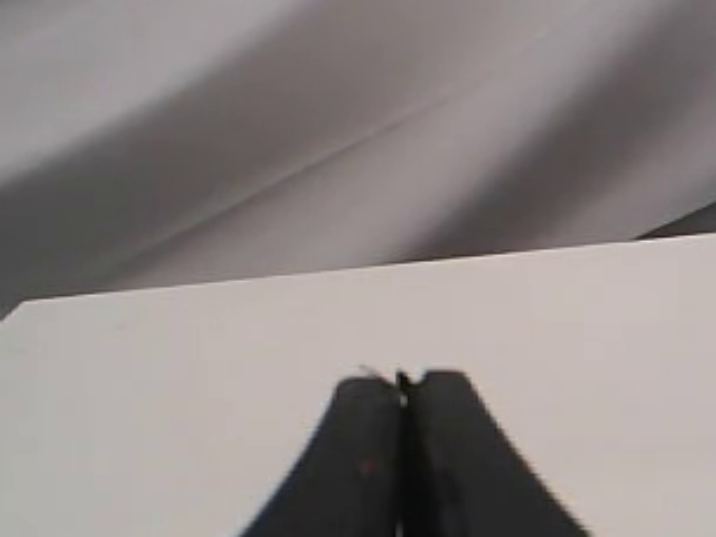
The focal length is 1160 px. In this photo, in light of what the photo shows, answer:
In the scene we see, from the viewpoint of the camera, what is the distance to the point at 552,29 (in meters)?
0.742

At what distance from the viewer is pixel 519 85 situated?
75.5cm

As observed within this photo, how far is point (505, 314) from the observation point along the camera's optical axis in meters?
0.618

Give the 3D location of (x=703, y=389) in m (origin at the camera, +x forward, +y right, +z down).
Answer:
(0.512, 0.152, 0.053)

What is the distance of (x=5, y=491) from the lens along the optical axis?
568mm

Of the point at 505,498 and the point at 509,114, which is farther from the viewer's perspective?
the point at 509,114

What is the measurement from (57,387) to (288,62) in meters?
0.263

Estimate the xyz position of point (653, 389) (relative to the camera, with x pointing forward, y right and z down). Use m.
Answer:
(0.521, 0.132, 0.054)

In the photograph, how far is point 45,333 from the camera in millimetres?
733

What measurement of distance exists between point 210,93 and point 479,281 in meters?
0.245

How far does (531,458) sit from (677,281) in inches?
6.47

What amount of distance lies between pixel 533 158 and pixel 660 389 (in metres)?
0.285

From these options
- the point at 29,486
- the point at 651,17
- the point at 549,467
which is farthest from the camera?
the point at 651,17

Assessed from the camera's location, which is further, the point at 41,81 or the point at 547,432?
the point at 41,81

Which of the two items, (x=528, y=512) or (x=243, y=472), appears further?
(x=243, y=472)

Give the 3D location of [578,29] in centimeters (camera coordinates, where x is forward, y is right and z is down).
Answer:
(73.5, 14.2, -15.4)

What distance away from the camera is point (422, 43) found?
0.761 m

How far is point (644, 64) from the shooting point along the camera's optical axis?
0.743 m

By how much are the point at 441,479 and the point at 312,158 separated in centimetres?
73.4

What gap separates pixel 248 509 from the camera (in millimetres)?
507

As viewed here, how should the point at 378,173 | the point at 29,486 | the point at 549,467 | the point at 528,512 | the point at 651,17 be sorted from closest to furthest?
1. the point at 528,512
2. the point at 549,467
3. the point at 29,486
4. the point at 651,17
5. the point at 378,173

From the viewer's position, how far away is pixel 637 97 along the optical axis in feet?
2.482

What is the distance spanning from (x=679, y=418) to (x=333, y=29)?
378 mm
